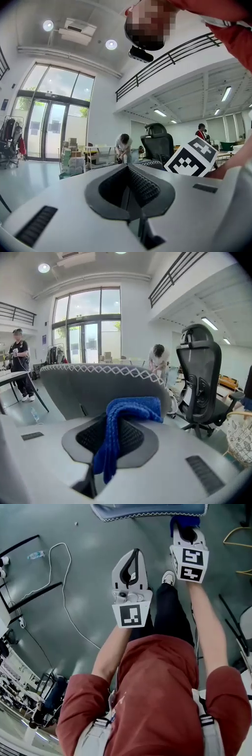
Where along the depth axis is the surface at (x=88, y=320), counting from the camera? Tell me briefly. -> The scene depth at the surface at (x=88, y=320) is 8.3 feet.
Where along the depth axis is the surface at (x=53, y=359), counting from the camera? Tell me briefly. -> The scene depth at the surface at (x=53, y=359) is 7.4 feet.
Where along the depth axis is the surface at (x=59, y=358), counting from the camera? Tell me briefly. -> The scene depth at the surface at (x=59, y=358) is 6.5 feet.
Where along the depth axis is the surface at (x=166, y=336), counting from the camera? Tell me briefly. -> The scene depth at the surface at (x=166, y=336) is 9.9 feet.
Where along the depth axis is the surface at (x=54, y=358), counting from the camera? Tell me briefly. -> The scene depth at the surface at (x=54, y=358) is 7.4 feet.
